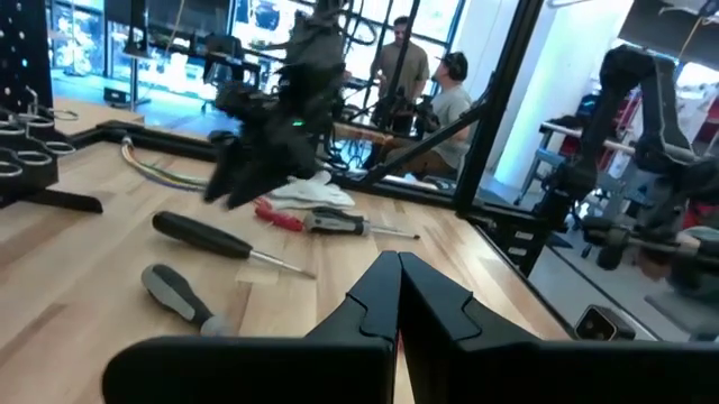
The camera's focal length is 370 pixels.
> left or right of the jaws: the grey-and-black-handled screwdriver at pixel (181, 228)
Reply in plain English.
With respect to the fingers, the grey-and-black-handled screwdriver at pixel (181, 228) is located on the left.
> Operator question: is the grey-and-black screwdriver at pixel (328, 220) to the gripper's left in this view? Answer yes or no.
Yes.
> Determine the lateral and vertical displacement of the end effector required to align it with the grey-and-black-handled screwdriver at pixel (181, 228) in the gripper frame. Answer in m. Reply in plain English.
To line the gripper up with the grey-and-black-handled screwdriver at pixel (181, 228) in its own frame, it should move 0.217 m left and 0.107 m down.
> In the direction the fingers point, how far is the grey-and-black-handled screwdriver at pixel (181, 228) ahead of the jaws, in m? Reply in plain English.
The along-axis distance from the fingertips to the grey-and-black-handled screwdriver at pixel (181, 228) works out to 0.280 m.
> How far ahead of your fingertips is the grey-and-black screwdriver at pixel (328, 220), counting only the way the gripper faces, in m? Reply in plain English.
Looking down the gripper's axis, the fingertips are behind the grey-and-black screwdriver at pixel (328, 220) by 0.411 m.
